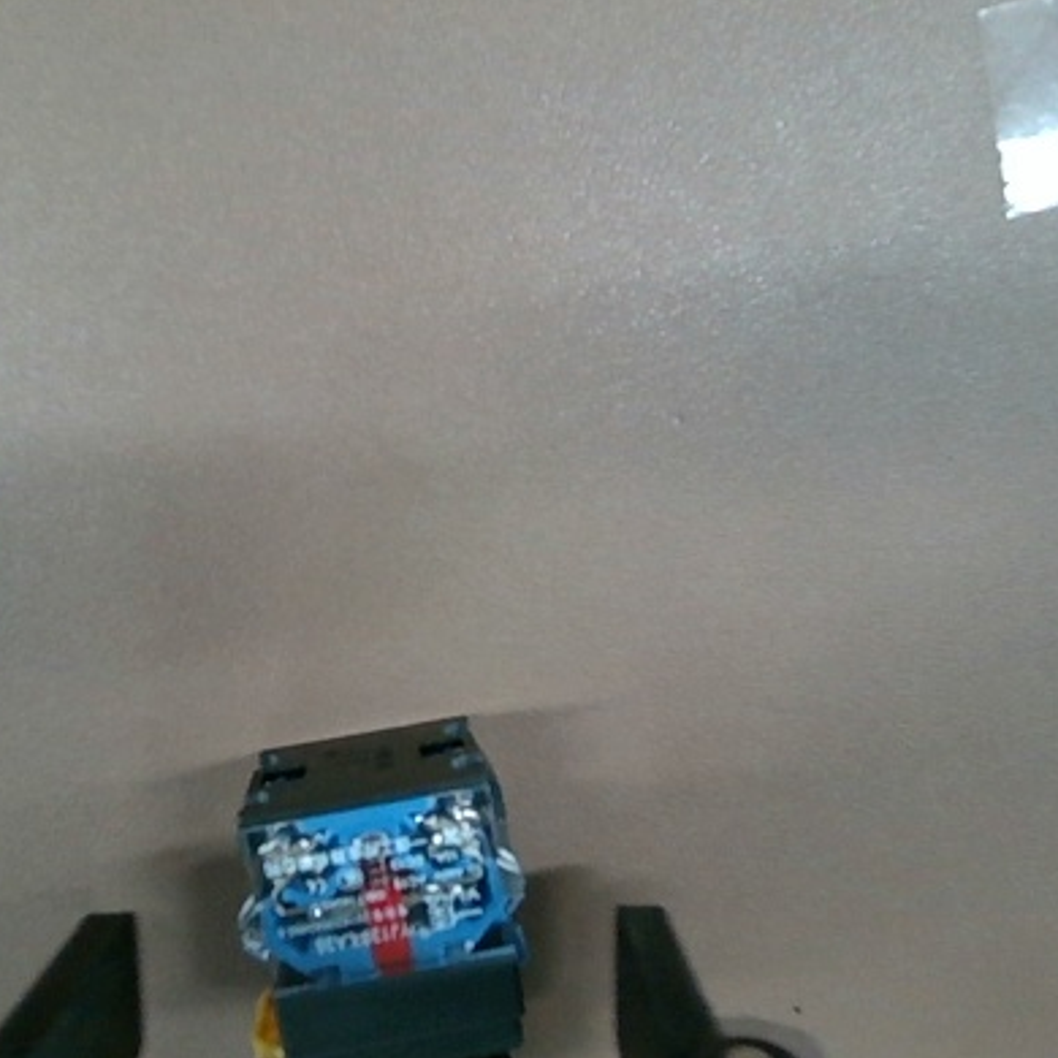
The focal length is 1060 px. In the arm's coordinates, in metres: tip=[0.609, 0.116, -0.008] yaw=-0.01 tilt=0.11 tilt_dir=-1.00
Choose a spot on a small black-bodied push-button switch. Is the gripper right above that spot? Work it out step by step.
Small black-bodied push-button switch: at (383, 937)
Going straight down, the gripper lands at: (379, 951)
Error right in the image ≈ 0.001 m
Error up in the image ≈ 0.017 m
Image right, in the arm's axes = (cos(yaw), sin(yaw)) = (cos(-0.01), sin(-0.01)) = (1.000, -0.010)
Image up, in the arm's axes = (-sin(yaw), cos(yaw)) = (0.010, 1.000)
Move = error right · image right + error up · image up = 0.001 · (1.000, -0.010) + 0.017 · (0.010, 1.000) = (0.001, 0.017) m
Goal = tip + move = (0.609, 0.116) + (0.001, 0.017) = (0.610, 0.133) m
Length of the move = √(0.001² + 0.017²) = 0.017 m
Lined up (within 0.02 m)? 0.017 < 0.02, so yes
